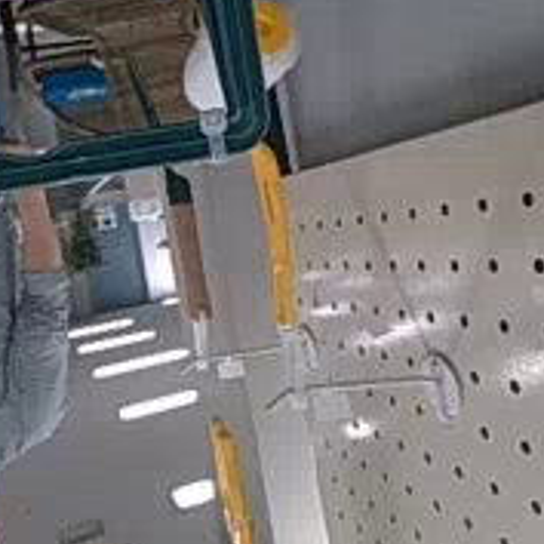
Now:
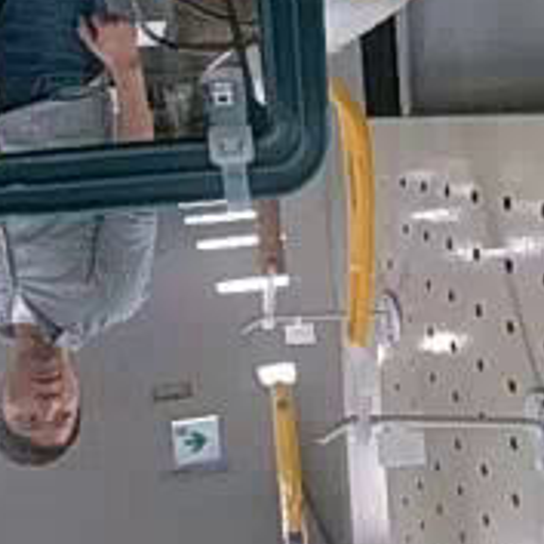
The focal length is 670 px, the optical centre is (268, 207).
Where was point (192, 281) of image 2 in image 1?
[97, 408]
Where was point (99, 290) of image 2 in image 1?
[14, 413]
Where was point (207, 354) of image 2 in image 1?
[118, 484]
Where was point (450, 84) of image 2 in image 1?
[327, 145]
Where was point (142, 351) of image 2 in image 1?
[48, 492]
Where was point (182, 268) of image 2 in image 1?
[84, 395]
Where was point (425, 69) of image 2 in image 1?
[307, 135]
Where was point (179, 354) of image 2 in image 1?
[88, 489]
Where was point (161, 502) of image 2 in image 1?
out of view
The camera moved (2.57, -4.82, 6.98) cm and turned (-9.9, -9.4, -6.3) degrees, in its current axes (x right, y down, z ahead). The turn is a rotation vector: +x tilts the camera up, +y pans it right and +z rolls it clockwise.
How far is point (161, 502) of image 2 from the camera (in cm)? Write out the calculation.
Same point in image 1: out of view, so can't triangulate
Estimated depth ≈ 315.6 cm
